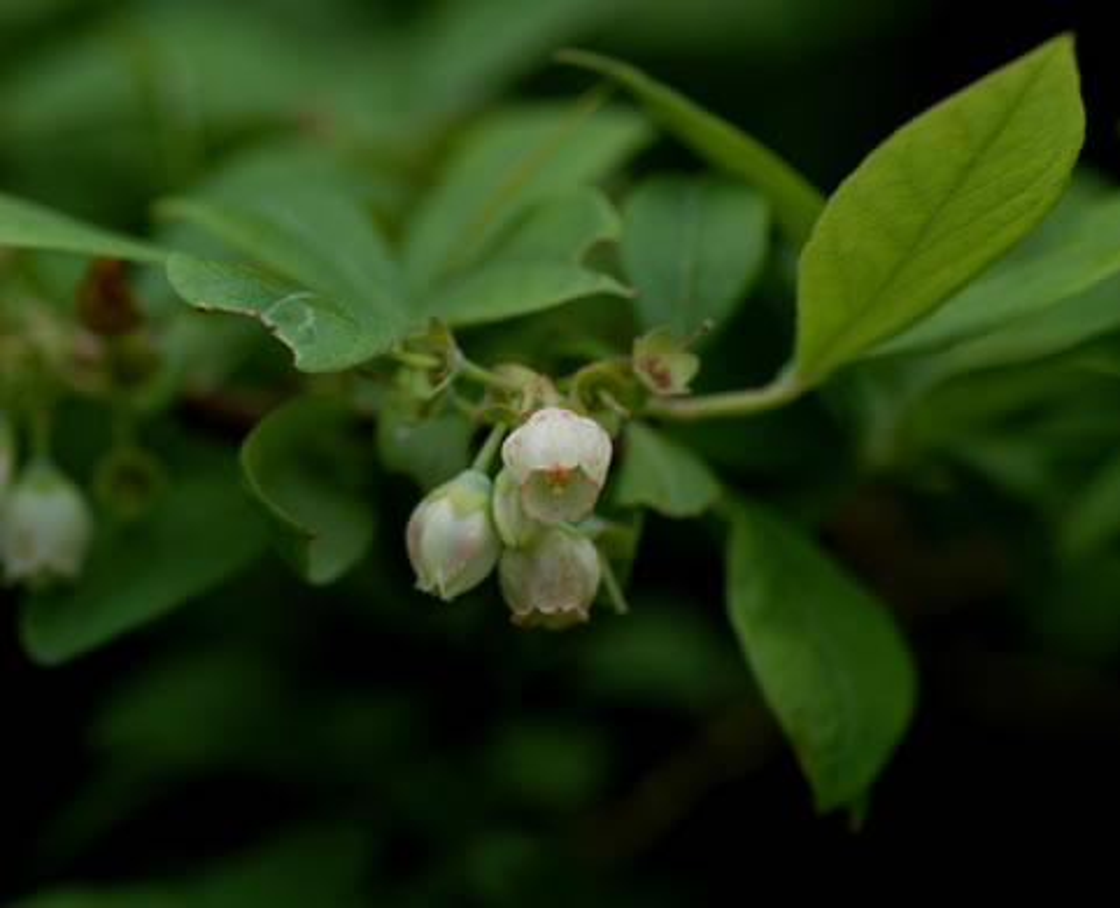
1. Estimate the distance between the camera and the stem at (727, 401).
Approximately 11.7 centimetres.
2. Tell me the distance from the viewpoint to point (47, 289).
It's 13.7 centimetres away.
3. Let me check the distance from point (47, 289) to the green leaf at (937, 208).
That's roughly 6.7 centimetres.
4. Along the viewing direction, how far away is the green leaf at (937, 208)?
It's 10.3 centimetres away.
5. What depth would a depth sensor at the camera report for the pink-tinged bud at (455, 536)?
I'd estimate 10.2 centimetres.
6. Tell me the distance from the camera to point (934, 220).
I'd estimate 10.4 centimetres.
